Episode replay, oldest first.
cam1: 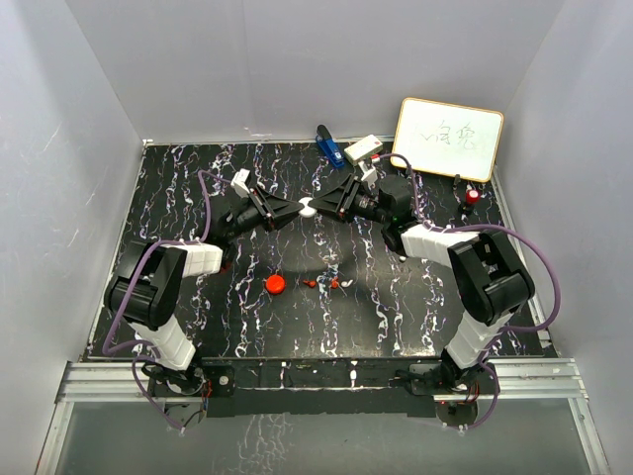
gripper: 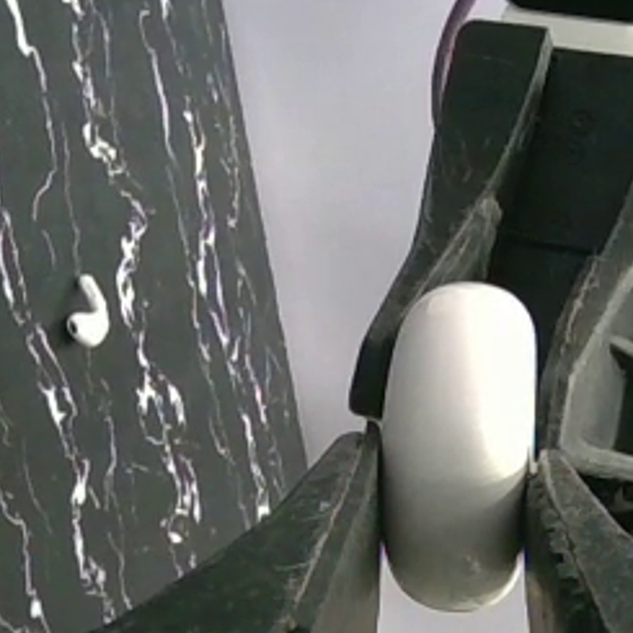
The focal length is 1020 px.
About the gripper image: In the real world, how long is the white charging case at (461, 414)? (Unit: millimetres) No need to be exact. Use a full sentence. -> The estimate for the length of the white charging case at (461, 414) is 47mm.
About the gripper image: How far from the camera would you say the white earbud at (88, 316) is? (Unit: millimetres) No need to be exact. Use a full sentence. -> The white earbud at (88, 316) is at a depth of 427mm.
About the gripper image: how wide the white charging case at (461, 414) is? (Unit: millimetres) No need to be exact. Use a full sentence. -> Width-wise, the white charging case at (461, 414) comes in at 21mm.
